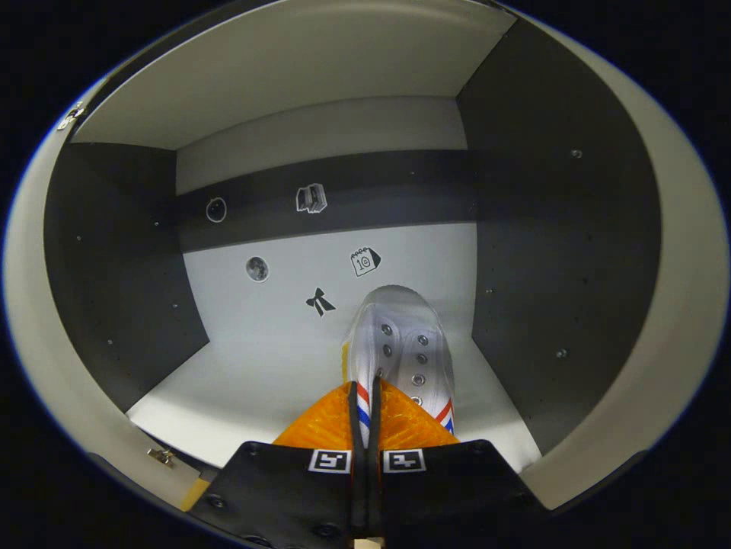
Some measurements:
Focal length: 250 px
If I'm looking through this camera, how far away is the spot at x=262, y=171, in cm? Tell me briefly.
The spot at x=262, y=171 appears at a camera distance of 29.8 cm.
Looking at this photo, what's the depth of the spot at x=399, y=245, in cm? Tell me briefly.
The distance between the lens and the spot at x=399, y=245 is 32.3 cm.
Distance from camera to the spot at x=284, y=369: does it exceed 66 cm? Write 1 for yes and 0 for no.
0
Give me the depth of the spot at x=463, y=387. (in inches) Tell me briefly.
In this image, the depth of the spot at x=463, y=387 is roughly 9.8 in.
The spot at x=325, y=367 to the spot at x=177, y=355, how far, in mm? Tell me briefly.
The Euclidean distance from the spot at x=325, y=367 to the spot at x=177, y=355 measures 257 mm.
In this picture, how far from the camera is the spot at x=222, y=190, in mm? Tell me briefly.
Seen from the camera, the spot at x=222, y=190 lies at a depth of 308 mm.
